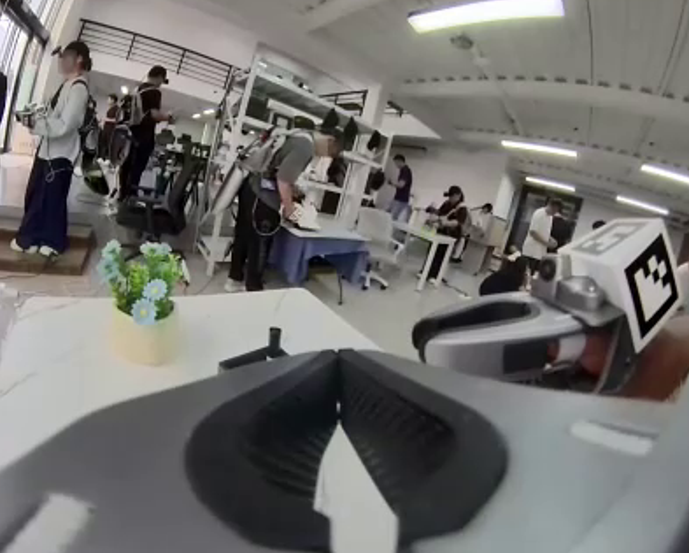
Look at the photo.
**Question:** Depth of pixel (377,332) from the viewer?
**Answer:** I'd say 2.26 m.

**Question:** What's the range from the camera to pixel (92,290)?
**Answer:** About 1.38 m.

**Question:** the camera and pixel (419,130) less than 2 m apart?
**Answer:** No.

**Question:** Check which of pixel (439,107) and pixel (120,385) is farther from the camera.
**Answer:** I'd go with pixel (439,107).

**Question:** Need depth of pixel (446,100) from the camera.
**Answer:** It's 3.54 m away.

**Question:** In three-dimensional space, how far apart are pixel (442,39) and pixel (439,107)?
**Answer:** Roughly 1.99 m in a straight line.

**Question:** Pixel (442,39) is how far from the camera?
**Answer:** Pixel (442,39) sits about 2.02 m away.

